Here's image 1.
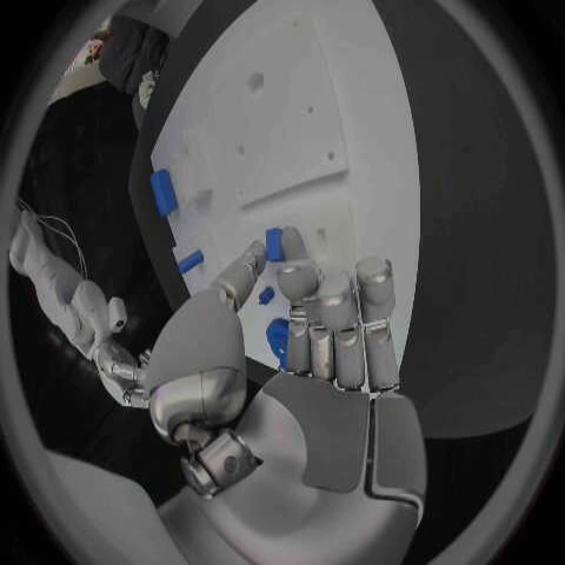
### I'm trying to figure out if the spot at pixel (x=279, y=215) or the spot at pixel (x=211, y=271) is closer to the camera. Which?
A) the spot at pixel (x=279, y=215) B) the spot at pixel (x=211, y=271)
A)

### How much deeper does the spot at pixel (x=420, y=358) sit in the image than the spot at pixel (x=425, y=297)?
0.023 m.

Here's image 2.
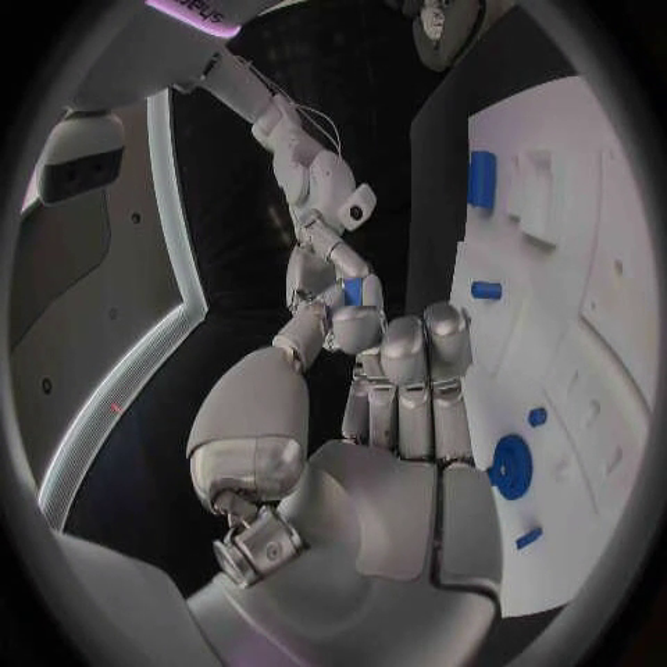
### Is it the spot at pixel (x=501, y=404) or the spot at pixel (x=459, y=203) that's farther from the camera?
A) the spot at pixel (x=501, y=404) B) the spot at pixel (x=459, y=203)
B)

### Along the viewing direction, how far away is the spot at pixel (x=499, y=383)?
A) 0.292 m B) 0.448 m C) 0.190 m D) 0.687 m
C)

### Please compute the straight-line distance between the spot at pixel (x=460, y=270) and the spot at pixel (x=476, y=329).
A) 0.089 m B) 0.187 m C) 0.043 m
A)

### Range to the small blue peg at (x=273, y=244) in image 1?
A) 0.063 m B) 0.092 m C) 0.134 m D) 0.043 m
C)

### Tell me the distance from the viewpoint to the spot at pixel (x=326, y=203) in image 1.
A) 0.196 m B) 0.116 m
B)

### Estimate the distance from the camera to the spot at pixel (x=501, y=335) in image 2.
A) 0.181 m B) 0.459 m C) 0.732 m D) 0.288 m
A)

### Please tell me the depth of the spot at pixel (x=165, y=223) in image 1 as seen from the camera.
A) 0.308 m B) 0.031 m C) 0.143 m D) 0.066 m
A)

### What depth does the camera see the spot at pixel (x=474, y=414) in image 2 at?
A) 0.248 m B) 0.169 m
A)

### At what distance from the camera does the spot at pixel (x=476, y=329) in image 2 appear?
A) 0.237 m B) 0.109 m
A)

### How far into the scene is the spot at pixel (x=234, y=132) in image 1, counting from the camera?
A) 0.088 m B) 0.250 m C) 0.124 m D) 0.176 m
C)

